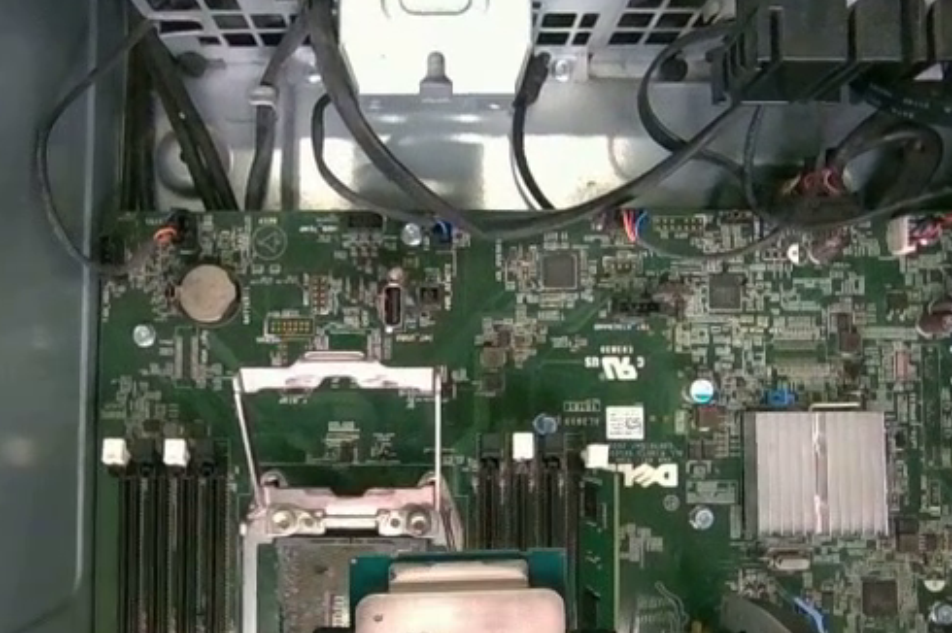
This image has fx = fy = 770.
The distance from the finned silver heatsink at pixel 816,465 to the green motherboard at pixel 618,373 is 71 millimetres.
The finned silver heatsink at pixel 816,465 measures 46 millimetres across.
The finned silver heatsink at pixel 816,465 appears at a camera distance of 255 millimetres.
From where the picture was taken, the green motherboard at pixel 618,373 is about 268 millimetres away.
